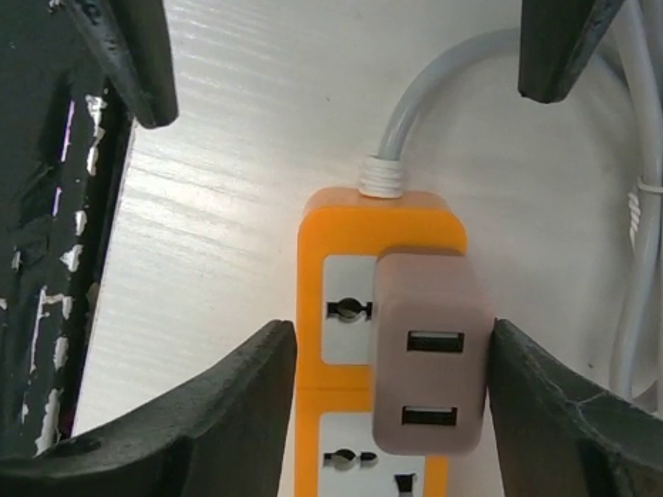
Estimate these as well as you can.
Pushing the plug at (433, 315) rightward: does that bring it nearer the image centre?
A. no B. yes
A
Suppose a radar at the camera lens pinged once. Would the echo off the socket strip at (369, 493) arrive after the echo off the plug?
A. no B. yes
B
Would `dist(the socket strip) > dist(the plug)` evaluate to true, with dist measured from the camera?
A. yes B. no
A
